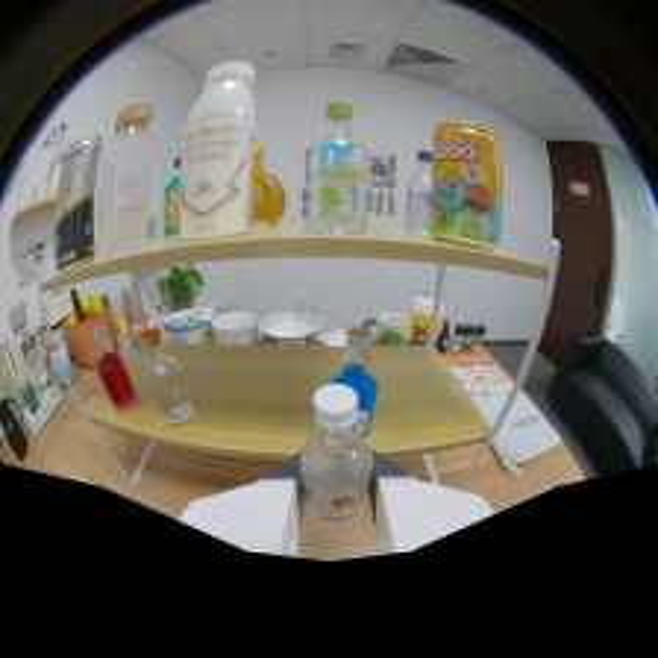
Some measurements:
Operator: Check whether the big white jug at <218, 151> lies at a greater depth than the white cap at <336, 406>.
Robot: Yep
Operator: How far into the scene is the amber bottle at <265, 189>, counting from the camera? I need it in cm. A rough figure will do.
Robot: Close to 23 cm.
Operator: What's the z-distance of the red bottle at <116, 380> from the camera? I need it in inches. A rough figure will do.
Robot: I'd say 8 in.
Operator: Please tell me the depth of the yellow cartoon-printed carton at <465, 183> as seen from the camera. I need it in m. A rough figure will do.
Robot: 0.13 m.
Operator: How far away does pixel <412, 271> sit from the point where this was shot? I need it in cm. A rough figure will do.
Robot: I'd estimate 199 cm.
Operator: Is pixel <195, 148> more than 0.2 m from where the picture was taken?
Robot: Nope
